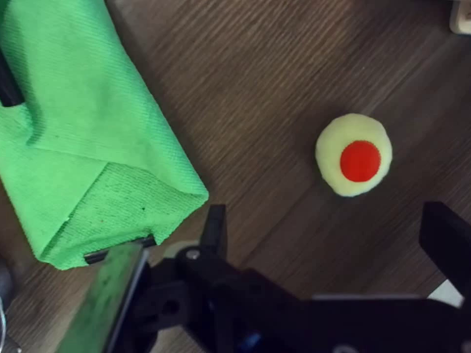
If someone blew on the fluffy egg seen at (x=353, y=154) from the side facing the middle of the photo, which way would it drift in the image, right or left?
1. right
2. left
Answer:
1
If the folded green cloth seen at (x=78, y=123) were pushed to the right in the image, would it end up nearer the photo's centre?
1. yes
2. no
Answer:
1
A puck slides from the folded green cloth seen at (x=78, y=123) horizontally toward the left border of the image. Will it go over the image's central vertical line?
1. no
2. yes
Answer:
1
